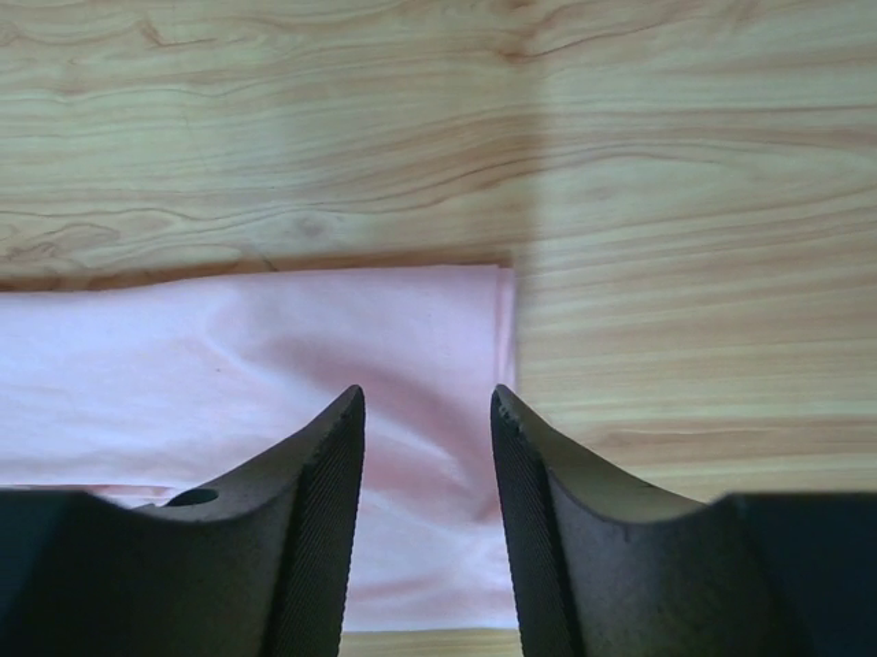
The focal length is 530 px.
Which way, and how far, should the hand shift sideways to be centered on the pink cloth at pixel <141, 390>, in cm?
left 13.4 cm
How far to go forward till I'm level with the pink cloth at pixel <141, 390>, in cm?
5.4 cm
